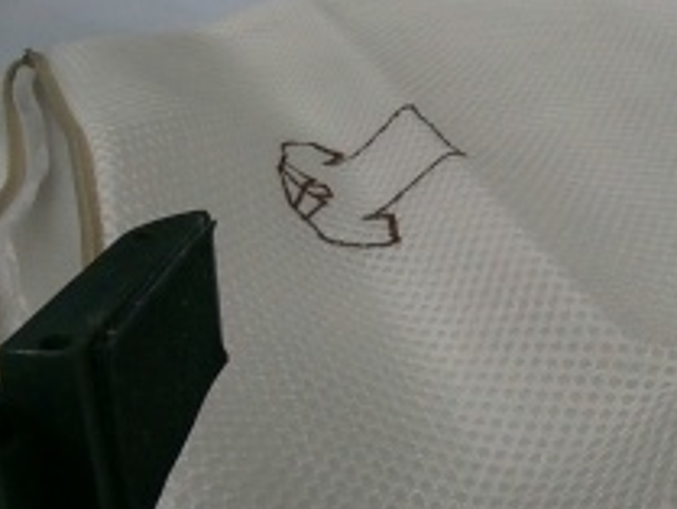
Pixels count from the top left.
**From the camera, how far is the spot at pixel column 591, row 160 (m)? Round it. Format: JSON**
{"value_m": 0.22}

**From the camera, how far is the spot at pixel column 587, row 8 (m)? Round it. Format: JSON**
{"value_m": 0.28}

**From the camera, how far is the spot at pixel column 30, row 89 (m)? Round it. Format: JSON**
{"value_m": 0.28}

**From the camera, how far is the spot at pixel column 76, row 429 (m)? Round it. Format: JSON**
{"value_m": 0.07}

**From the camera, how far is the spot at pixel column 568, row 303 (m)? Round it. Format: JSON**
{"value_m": 0.18}

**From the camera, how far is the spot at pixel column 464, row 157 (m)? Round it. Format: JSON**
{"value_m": 0.22}

